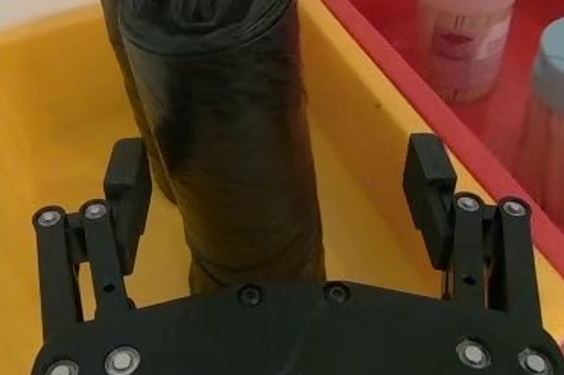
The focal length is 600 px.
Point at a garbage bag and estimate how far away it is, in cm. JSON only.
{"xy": [209, 15], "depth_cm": 13.6}
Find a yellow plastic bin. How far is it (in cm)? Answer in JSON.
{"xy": [43, 110], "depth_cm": 34.0}
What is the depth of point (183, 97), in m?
0.14
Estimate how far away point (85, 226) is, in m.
0.13
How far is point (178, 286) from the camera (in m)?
0.27
